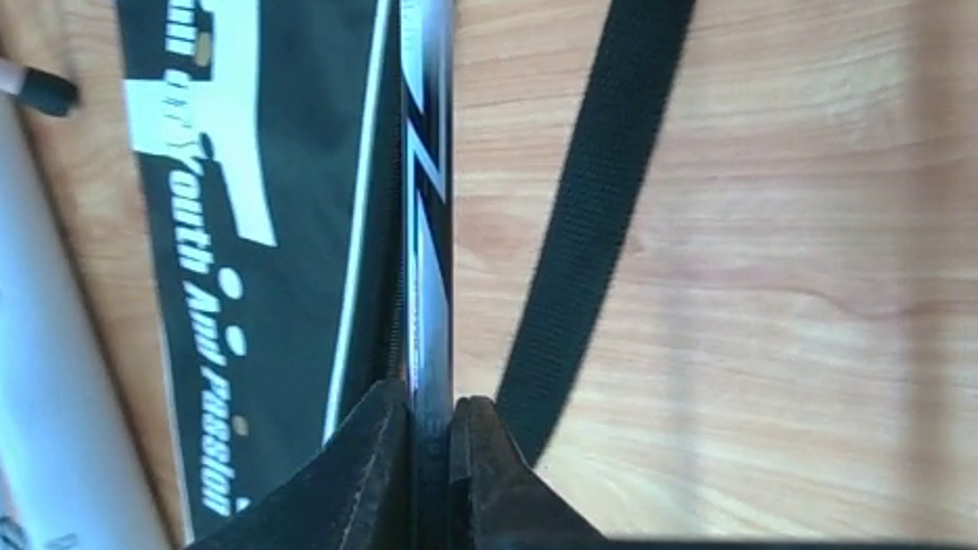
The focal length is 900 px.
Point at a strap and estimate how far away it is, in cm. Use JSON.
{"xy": [611, 149], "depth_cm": 21.3}
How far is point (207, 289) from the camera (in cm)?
35.0
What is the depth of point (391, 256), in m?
0.27
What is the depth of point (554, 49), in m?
0.22
